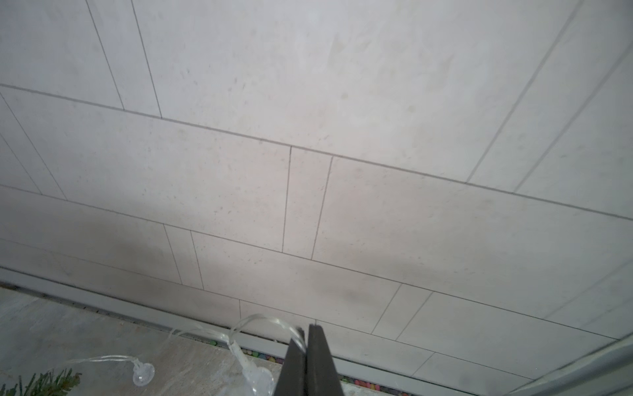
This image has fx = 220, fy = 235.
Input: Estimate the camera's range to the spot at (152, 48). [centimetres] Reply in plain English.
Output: Seen from the camera, the spot at (152, 48) lies at a depth of 16.9 centimetres.
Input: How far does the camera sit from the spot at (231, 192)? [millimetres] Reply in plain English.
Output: The z-distance from the camera to the spot at (231, 192) is 234 millimetres.
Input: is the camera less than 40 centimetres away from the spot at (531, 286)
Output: yes
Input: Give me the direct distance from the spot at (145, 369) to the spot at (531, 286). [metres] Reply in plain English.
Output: The actual distance between the spot at (145, 369) and the spot at (531, 286) is close to 0.514 metres.
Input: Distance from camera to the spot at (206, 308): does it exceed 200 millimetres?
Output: yes
